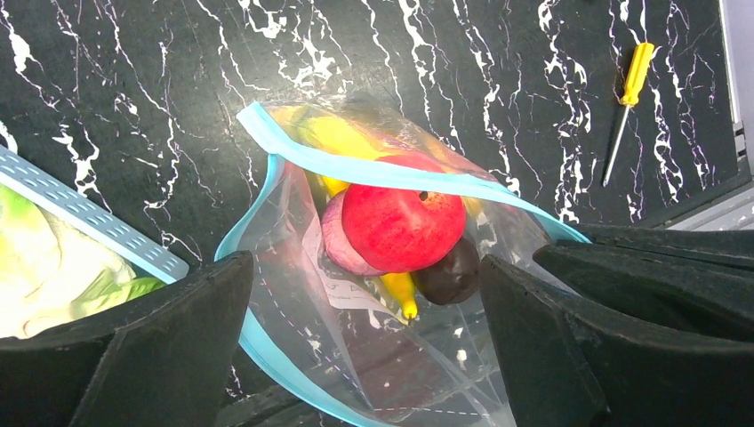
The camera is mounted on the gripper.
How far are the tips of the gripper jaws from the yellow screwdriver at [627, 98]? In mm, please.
437 mm.

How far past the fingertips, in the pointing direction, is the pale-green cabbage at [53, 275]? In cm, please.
4.7 cm.

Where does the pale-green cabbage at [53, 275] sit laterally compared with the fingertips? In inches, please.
Left: 8.0 in.

